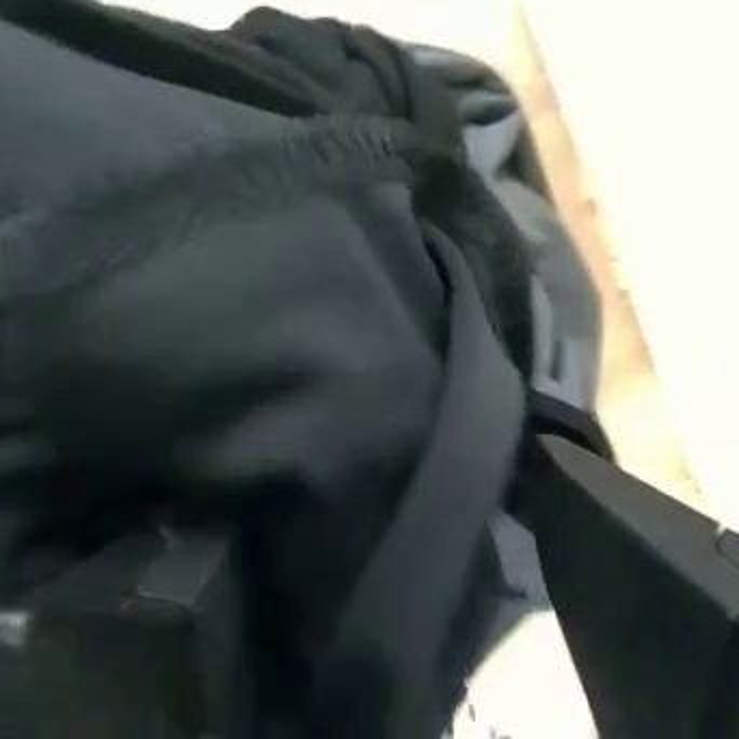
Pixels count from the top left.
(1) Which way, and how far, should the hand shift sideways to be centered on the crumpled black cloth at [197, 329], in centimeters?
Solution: It's 2.4 cm to the left.
